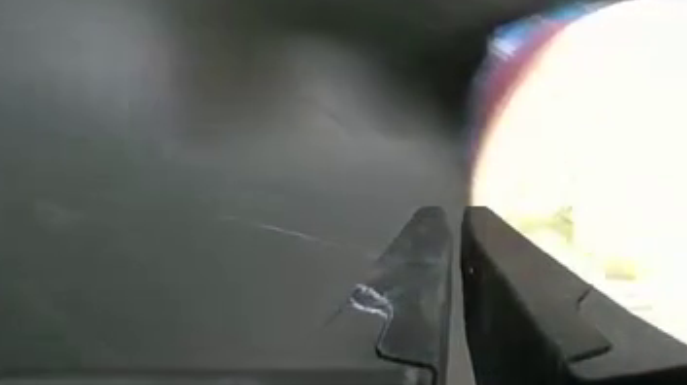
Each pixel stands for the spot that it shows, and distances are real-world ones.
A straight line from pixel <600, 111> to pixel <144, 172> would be 0.132 meters long.
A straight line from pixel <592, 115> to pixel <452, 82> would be 0.058 meters long.
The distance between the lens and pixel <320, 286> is 0.204 meters.
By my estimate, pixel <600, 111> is 0.126 meters from the camera.
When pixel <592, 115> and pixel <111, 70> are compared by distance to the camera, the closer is pixel <592, 115>.
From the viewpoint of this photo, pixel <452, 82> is 0.178 meters away.
